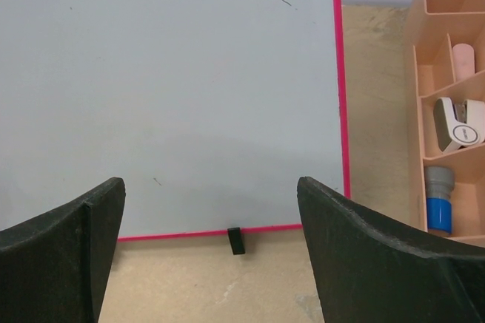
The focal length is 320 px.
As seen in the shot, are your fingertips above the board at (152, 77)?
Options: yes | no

no

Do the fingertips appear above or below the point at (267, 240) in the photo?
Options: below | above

above

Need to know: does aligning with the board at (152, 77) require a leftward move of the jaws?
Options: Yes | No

Yes

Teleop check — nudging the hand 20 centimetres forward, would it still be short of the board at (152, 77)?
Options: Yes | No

No

